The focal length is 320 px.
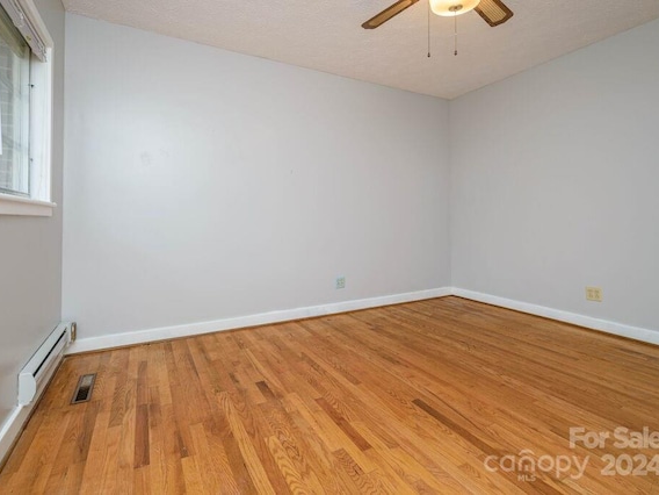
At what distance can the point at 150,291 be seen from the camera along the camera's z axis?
2.56 meters

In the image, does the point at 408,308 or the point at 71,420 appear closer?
the point at 71,420

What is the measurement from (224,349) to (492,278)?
3049mm

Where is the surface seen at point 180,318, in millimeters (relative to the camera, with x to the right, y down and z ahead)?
(-1271, 607, 2684)

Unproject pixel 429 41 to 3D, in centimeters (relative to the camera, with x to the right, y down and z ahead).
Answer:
(86, -177, 279)

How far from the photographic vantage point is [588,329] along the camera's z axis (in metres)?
2.96

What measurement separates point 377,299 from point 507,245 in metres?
1.55

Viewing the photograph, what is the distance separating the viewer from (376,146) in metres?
3.67

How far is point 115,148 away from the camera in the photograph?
242 cm

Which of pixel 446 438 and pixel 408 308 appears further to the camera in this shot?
pixel 408 308

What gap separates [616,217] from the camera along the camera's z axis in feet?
9.23

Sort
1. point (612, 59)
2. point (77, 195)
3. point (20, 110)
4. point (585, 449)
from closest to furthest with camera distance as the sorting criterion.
1. point (585, 449)
2. point (20, 110)
3. point (77, 195)
4. point (612, 59)

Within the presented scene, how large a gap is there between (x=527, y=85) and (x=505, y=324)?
8.00 ft

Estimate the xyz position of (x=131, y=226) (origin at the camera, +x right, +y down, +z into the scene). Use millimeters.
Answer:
(-1565, -169, 2478)

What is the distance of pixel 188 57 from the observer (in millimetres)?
2655

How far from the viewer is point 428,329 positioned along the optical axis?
296cm

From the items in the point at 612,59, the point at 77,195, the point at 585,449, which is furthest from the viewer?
the point at 612,59

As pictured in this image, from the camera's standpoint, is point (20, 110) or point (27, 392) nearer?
point (27, 392)

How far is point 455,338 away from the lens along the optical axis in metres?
2.72

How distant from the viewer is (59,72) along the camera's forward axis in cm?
214

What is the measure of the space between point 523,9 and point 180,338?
11.9 ft

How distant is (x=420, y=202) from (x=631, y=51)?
2.14 metres

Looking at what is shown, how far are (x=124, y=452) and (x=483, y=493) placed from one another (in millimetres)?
1414
